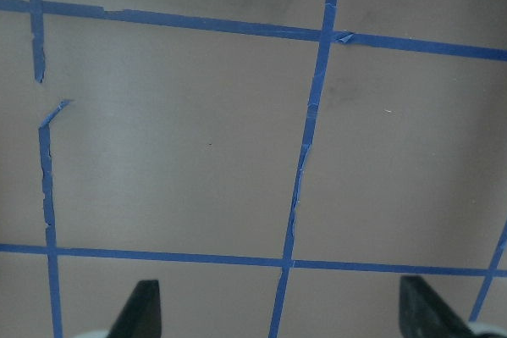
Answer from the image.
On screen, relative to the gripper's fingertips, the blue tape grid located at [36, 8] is higher.
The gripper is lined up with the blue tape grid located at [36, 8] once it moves 18.7 centimetres left and 15.3 centimetres up.
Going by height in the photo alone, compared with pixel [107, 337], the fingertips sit higher.
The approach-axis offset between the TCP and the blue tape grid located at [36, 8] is 17.6 centimetres.
